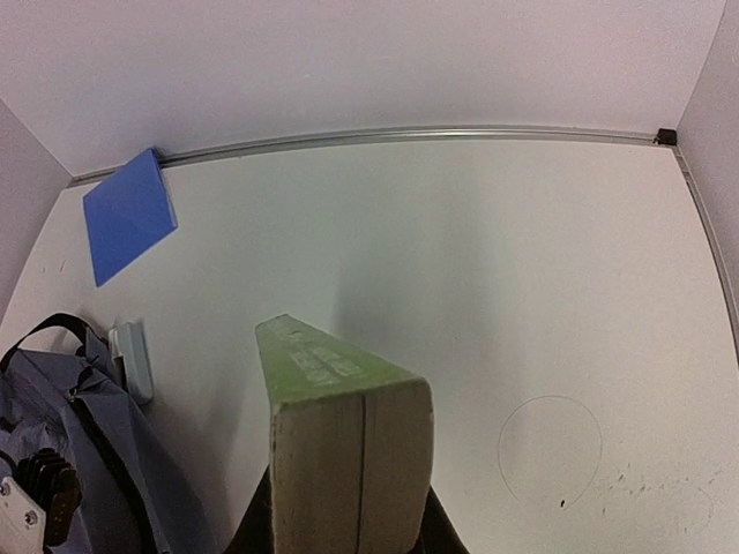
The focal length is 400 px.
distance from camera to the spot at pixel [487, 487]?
around 297 millimetres
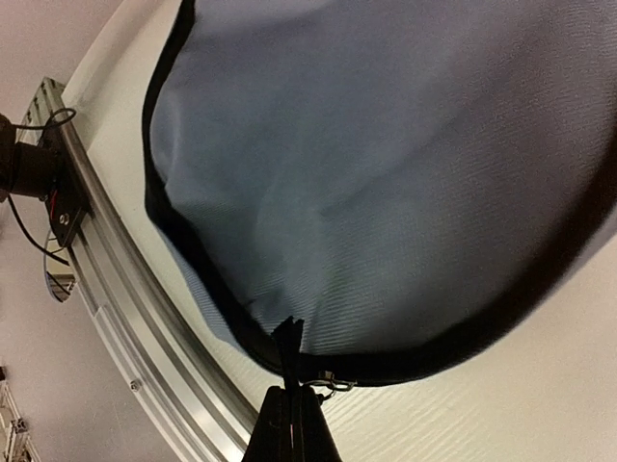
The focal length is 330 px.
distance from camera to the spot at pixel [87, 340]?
around 298 millimetres
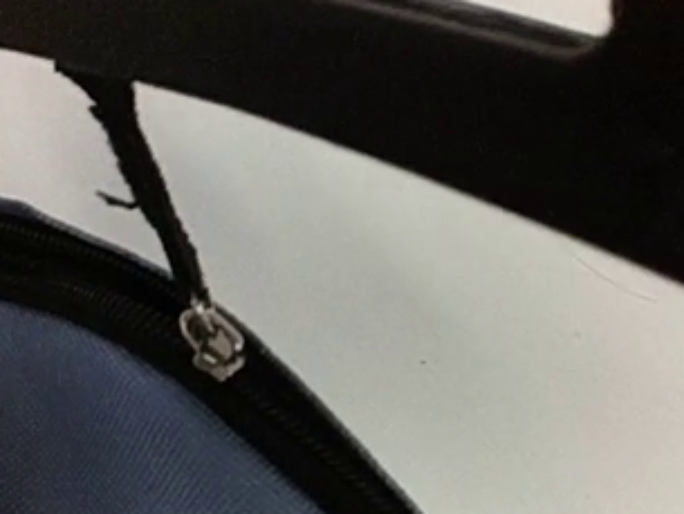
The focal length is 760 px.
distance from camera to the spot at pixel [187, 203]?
around 317 millimetres
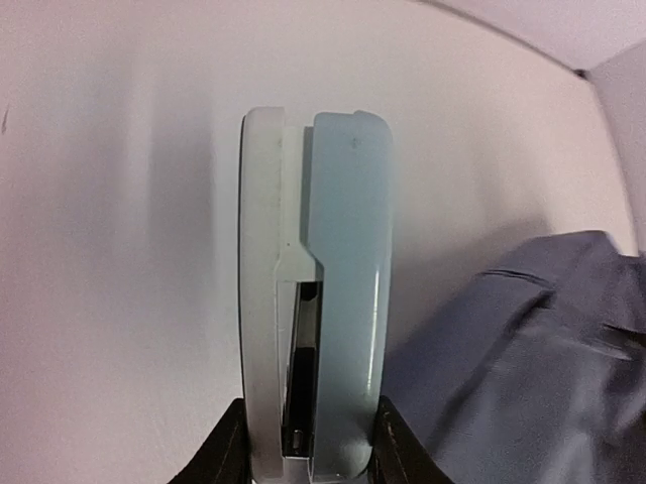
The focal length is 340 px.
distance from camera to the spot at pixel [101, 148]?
around 192 millimetres
